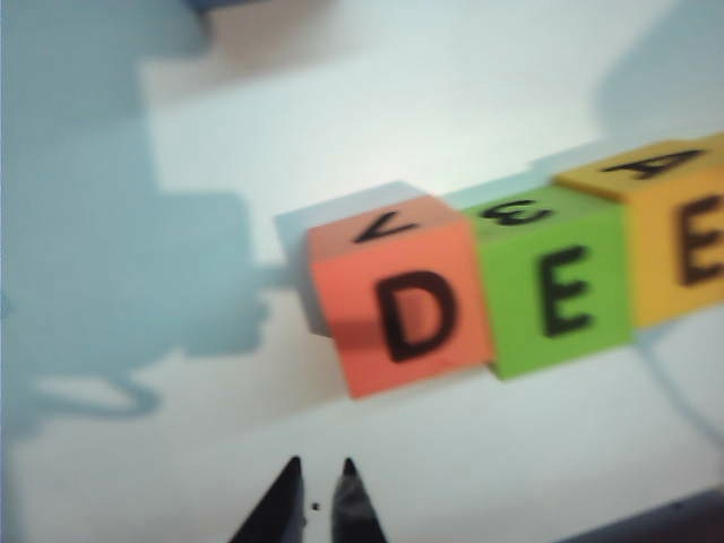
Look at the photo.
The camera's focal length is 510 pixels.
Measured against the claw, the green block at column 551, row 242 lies right.
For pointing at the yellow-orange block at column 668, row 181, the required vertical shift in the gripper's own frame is up.
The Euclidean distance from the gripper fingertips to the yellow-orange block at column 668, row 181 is 14 centimeters.
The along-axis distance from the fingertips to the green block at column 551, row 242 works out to 8 centimeters.
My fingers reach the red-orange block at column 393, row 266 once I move 2 centimeters right, 1 centimeter up and 7 centimeters forward.
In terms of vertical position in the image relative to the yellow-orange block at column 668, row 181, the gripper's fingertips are further down.
